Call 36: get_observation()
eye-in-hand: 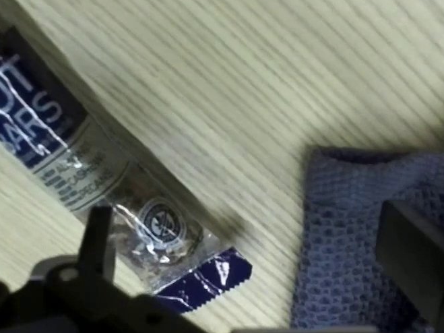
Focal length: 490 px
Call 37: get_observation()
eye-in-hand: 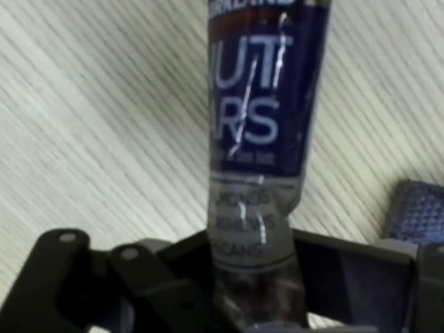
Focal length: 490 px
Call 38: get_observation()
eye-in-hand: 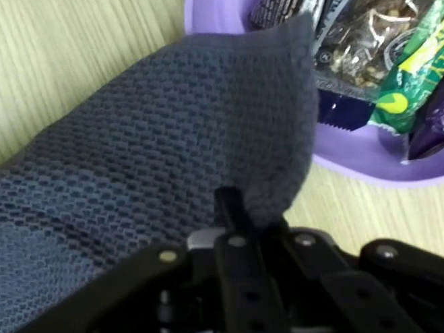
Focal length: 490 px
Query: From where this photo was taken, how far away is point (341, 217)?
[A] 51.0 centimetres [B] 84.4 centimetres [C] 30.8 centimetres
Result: [C] 30.8 centimetres
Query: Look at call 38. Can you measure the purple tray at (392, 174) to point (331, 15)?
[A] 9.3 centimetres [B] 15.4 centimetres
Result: [A] 9.3 centimetres
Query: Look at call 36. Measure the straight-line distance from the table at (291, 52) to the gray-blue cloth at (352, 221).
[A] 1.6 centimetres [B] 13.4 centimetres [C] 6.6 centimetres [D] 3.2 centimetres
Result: [C] 6.6 centimetres
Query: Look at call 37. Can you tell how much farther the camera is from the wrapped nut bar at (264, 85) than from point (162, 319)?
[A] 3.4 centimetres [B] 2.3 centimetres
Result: [A] 3.4 centimetres
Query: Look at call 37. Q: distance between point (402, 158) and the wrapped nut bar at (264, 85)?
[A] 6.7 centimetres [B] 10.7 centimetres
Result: [B] 10.7 centimetres
